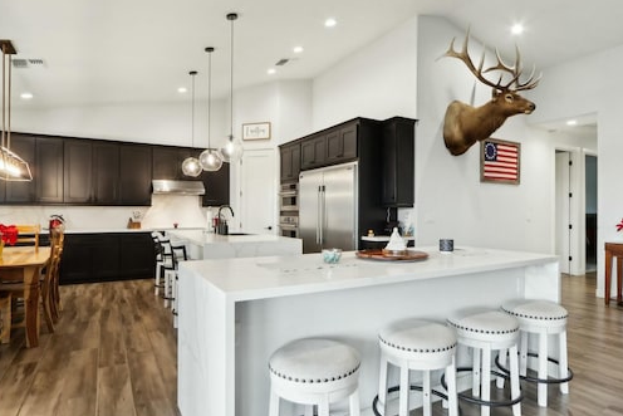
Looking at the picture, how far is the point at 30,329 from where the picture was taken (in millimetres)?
3661

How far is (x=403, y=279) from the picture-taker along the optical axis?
6.38ft

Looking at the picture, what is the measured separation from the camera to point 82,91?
6313mm

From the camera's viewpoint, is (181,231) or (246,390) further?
(181,231)

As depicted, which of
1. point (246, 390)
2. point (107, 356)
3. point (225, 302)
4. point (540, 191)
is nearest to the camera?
point (225, 302)

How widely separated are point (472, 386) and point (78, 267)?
6.34 m

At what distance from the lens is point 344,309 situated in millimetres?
2208

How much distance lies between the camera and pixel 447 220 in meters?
5.29

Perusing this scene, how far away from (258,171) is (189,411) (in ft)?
18.8

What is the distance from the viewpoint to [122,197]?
7401mm

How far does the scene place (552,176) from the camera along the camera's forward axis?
6.54 meters

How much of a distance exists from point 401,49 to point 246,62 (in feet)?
7.36

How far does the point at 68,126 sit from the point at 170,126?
1609 millimetres

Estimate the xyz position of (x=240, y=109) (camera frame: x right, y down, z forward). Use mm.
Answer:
(-1341, -1888, 7871)

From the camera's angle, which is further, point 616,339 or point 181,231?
point 181,231

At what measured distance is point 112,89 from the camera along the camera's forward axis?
256 inches

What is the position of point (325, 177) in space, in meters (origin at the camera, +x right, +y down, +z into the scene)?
(0.22, -0.44, 5.81)

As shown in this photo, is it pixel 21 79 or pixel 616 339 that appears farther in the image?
pixel 21 79

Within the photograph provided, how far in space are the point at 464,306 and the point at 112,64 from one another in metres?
5.07

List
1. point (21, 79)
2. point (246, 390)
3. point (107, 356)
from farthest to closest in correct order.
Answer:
point (21, 79) > point (107, 356) > point (246, 390)

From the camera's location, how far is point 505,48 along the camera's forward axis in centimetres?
572

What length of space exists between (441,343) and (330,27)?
14.2 feet

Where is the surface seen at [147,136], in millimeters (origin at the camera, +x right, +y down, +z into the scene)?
(-3003, -1328, 7718)
